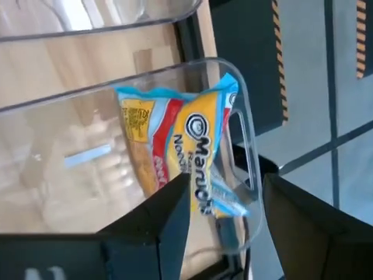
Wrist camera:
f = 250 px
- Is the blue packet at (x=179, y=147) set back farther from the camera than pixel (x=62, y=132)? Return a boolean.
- false
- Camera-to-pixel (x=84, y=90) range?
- Around 24.4 centimeters.
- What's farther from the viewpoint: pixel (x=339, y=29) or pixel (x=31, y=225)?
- It's pixel (x=339, y=29).
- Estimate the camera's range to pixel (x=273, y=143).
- I'd say 140.1 centimeters.
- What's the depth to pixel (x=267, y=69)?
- Pixel (x=267, y=69) sits about 122.6 centimeters away.
